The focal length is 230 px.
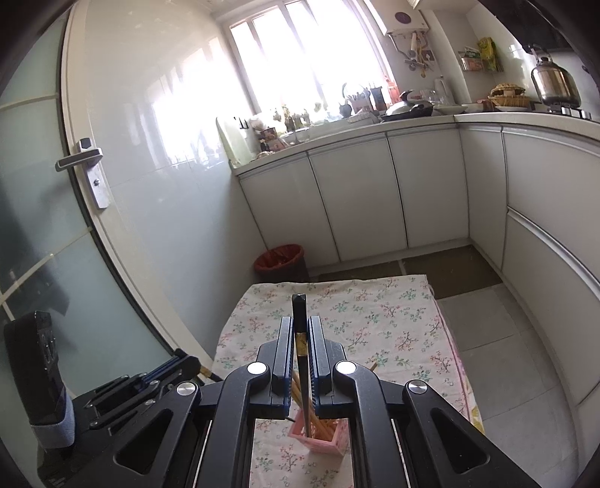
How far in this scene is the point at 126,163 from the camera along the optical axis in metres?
0.48

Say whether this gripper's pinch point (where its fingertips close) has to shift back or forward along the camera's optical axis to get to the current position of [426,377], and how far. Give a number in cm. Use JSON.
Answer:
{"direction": "forward", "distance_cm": 24.0}

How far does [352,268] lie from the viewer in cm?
130.8

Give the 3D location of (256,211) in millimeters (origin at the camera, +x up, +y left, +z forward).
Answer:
(287, 244, 1214)

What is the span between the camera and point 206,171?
0.88 metres

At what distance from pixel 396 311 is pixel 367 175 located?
720 mm

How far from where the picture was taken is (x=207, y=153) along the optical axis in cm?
89.3

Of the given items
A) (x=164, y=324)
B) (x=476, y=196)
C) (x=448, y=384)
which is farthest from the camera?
(x=476, y=196)

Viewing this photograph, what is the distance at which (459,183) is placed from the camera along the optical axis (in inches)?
36.45

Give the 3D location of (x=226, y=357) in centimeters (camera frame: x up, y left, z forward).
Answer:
(-25.8, 20.8, 57.9)

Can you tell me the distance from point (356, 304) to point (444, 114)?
43.12 inches

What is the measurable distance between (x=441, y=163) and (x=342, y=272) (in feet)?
2.68

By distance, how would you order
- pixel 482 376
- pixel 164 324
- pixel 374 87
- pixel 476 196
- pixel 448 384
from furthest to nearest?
pixel 374 87 → pixel 476 196 → pixel 482 376 → pixel 164 324 → pixel 448 384

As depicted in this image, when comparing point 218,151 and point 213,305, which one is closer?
point 213,305

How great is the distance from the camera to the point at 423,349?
0.42 metres

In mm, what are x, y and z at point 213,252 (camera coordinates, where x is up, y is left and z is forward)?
(44, 344, 859)

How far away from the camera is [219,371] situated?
542 mm

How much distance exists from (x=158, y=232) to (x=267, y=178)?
0.66 m

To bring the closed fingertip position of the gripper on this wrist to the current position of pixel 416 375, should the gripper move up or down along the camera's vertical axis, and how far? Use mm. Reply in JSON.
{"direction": "down", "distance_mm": 187}

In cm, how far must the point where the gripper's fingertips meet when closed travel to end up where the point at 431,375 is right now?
39.5

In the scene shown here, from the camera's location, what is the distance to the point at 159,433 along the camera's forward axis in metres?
0.04

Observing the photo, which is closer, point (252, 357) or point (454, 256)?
point (252, 357)

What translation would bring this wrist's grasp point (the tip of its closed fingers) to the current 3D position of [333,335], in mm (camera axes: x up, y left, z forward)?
(-142, -81, 432)

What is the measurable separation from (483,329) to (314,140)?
1099 mm

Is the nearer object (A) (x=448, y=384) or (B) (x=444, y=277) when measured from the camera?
(A) (x=448, y=384)

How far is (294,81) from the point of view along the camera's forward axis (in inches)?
51.20

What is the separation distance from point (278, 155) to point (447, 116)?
0.87 metres
